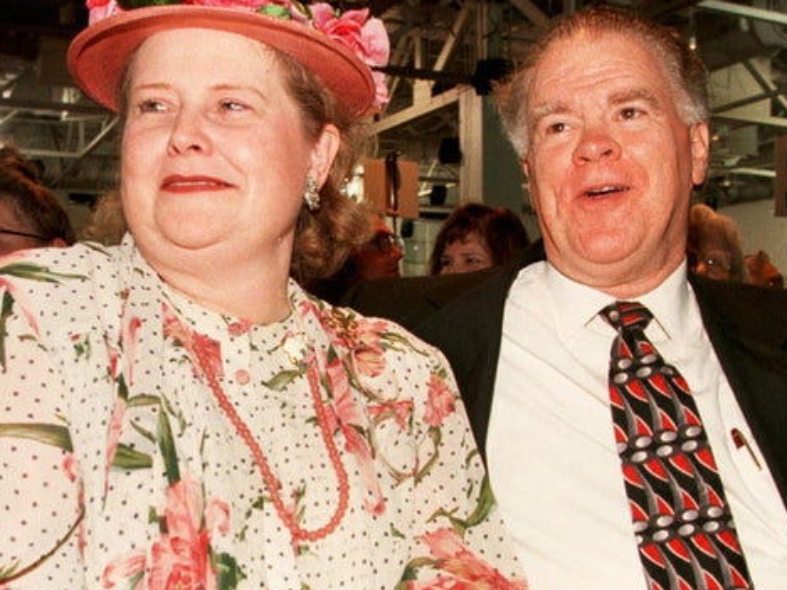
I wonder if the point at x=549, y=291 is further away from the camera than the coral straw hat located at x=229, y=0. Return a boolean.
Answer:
True
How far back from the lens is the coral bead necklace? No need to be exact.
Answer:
I'd say 1.1 m.
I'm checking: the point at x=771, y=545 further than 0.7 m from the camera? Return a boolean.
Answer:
True
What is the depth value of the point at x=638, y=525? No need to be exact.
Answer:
It's roughly 1.3 m from the lens.
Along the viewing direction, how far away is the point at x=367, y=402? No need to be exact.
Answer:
I'd estimate 1.2 m.
